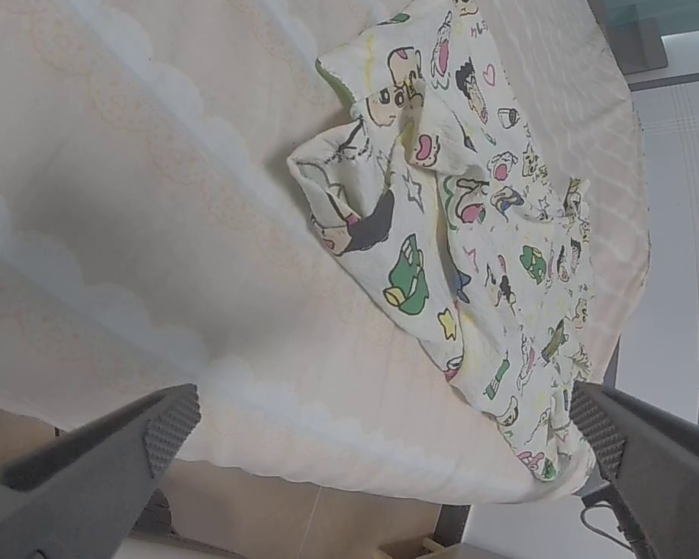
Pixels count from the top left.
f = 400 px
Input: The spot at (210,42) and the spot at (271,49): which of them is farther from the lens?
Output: The spot at (271,49).
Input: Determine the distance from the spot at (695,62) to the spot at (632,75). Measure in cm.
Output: 28.1 centimeters.
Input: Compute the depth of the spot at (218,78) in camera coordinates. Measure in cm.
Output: 14.9 centimeters.
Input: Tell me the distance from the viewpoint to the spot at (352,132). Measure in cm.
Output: 15.8 centimeters.
